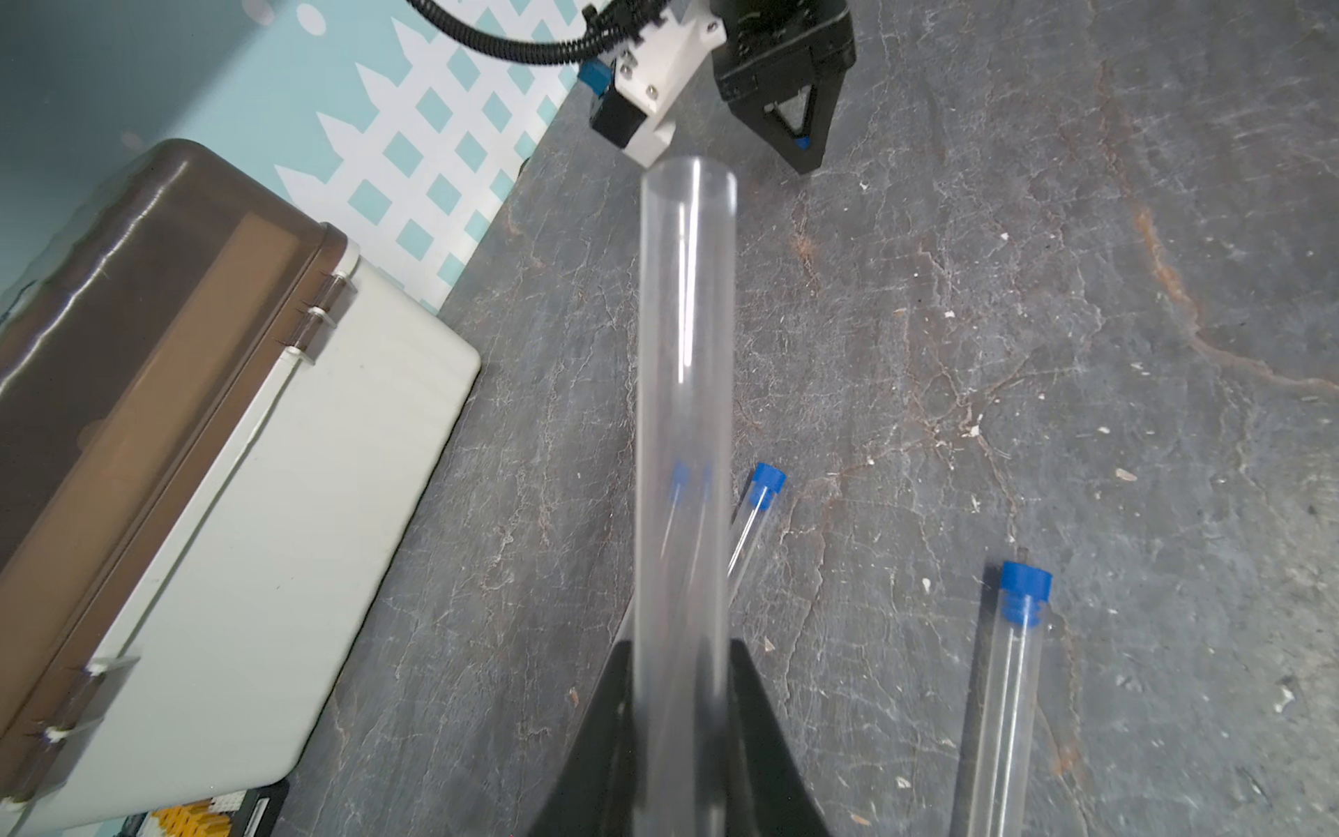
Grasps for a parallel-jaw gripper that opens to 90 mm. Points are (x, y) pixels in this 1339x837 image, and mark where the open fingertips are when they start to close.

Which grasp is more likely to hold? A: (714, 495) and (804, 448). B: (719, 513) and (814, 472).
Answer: B

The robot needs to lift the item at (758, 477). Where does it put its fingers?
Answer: [[726, 472], [811, 506]]

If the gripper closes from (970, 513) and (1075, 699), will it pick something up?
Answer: Yes

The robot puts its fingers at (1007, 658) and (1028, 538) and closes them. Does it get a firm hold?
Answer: Yes

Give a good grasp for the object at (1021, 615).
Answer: [[967, 577], [1082, 619]]

